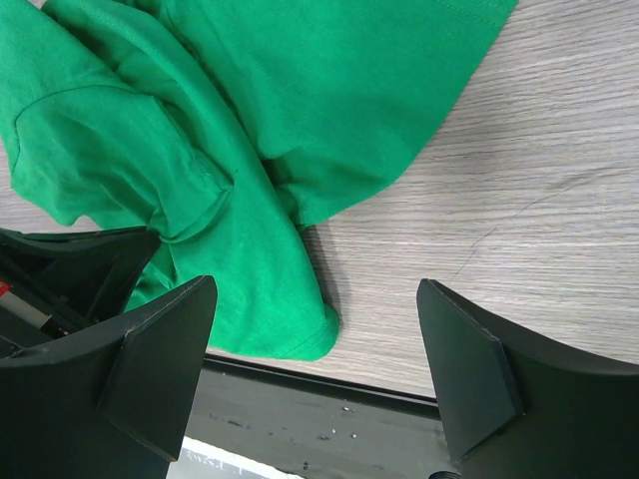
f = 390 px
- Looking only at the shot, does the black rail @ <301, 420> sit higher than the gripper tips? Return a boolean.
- False.
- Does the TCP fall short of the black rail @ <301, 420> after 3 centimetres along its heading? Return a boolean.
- False
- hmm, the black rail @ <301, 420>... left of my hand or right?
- Left.
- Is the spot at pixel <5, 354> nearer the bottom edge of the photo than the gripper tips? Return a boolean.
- True.
